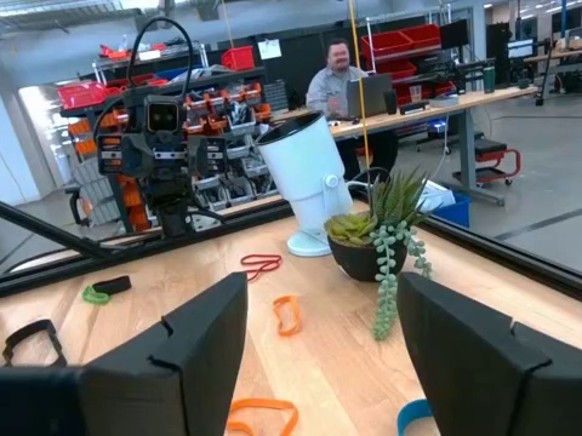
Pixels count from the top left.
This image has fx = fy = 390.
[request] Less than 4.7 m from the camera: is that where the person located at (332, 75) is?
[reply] Yes.
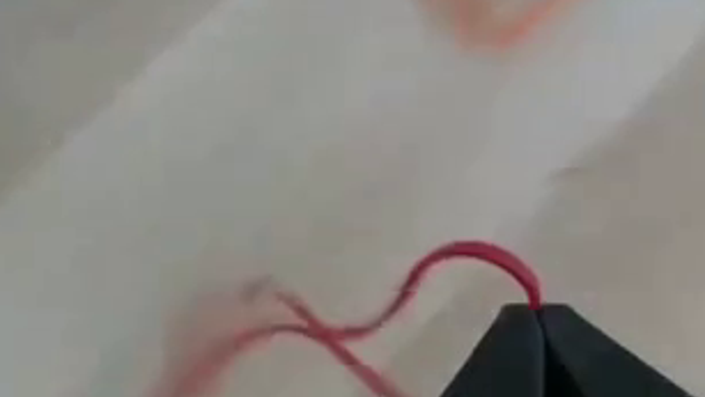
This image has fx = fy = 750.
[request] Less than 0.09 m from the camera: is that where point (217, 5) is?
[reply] No.
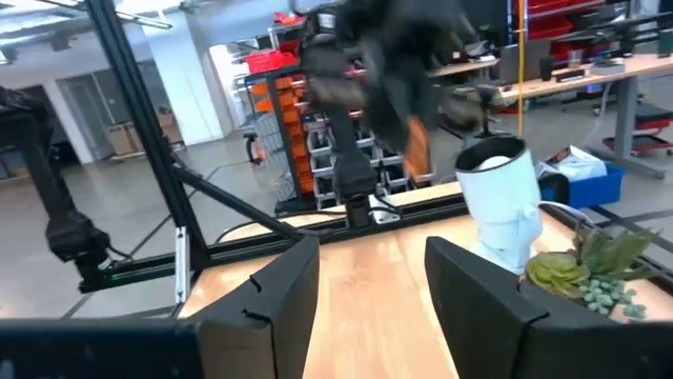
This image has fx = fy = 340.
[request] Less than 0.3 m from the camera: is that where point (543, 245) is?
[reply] No.
